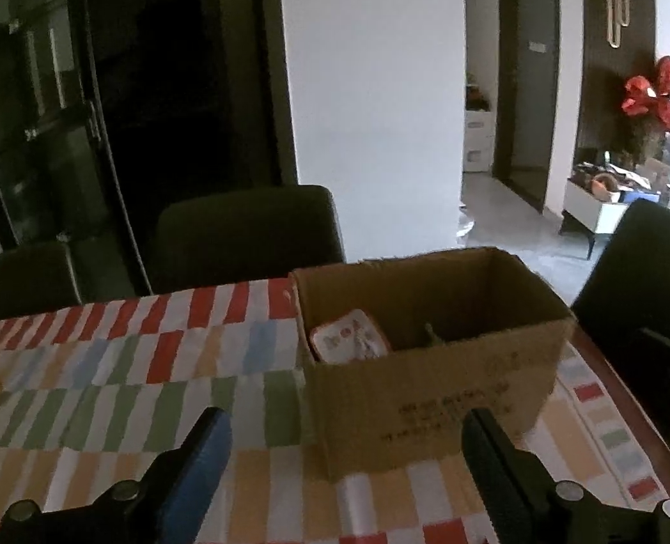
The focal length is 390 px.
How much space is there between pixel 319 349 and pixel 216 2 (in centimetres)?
139.3

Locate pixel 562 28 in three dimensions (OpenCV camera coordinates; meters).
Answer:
(1.442, -1.641, 1.886)

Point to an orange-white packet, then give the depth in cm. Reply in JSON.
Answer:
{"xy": [351, 339], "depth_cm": 41.4}

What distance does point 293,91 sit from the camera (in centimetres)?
120.2

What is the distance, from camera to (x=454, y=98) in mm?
1252

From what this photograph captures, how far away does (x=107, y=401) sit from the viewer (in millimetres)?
444

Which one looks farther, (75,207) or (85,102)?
(75,207)

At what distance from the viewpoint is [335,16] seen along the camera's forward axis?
1080 mm

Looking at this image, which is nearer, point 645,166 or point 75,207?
point 75,207

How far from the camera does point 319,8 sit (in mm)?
1061

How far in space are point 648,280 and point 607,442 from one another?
46.3 centimetres

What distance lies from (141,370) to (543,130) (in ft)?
10.309

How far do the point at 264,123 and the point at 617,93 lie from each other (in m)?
2.206

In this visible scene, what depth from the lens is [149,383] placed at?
471mm

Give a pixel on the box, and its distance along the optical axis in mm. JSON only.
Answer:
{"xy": [435, 363], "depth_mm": 280}

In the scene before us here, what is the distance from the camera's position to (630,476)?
0.944 ft

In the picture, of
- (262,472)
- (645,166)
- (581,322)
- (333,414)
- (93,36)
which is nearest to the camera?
(333,414)

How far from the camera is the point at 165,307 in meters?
0.619

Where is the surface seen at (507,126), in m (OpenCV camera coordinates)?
(1.530, -1.344, 3.144)
